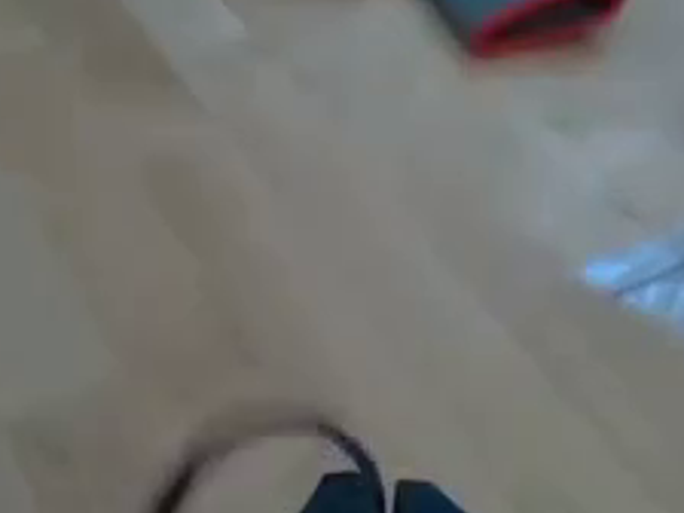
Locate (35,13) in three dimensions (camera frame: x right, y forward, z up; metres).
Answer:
(-0.142, 0.461, 0.111)

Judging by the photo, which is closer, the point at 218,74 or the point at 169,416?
the point at 169,416

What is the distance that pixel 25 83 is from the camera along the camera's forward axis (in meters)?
0.426

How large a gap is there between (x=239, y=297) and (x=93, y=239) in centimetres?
6.2

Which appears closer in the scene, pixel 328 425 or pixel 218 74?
pixel 328 425

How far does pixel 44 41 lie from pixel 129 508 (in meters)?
0.240

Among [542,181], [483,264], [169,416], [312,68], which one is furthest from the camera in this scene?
[312,68]

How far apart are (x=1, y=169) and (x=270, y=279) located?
0.119m

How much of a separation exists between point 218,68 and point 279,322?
0.145 m

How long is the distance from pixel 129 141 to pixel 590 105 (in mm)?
203

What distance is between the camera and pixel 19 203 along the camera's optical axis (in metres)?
0.378

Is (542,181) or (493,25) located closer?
(542,181)

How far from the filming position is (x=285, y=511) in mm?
301

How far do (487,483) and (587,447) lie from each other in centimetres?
3.9

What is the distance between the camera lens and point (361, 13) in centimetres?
48.6

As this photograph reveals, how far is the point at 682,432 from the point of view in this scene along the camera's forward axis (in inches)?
13.30

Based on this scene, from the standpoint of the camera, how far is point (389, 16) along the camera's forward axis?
48.6 cm

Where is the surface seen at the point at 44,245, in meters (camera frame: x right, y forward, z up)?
(-0.111, 0.365, 0.004)

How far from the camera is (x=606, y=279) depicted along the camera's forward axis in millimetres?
383

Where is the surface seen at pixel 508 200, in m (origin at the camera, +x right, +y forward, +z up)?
(0.066, 0.408, 0.022)

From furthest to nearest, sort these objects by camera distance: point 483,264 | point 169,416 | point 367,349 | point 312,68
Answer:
point 312,68, point 483,264, point 367,349, point 169,416

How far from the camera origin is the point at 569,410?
1.111 ft

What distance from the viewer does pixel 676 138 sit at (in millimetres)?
446
